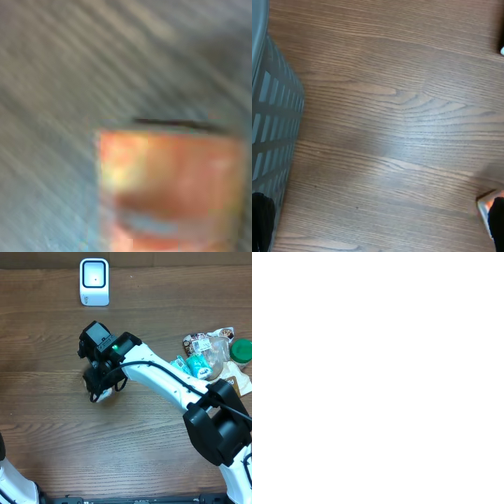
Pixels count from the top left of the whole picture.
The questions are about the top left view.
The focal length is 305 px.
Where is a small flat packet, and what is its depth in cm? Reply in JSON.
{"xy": [167, 214], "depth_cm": 12.9}
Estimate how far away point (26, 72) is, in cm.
15.4
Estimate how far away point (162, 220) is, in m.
0.130
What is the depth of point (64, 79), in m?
0.149
